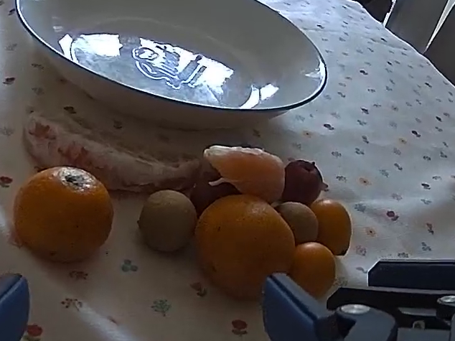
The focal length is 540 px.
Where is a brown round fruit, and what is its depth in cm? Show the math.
Pixel: (167, 222)
Opposite edges: (157, 251), (177, 192)
Apparent size = √((177 − 157)² + (251 − 192)²) = 62 px
Actual size ≈ 2.7 cm
Distance from the camera = focal length × actual size ÷ apparent size = 540 × 2.7 ÷ 62 = 23.5 cm
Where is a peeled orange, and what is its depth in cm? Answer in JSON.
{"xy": [245, 171], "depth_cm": 22.4}
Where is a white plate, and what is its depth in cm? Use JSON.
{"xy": [169, 16], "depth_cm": 40.6}
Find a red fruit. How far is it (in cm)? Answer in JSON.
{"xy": [302, 181], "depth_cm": 27.2}
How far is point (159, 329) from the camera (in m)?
0.200
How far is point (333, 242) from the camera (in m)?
0.245
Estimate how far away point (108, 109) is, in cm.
30.8
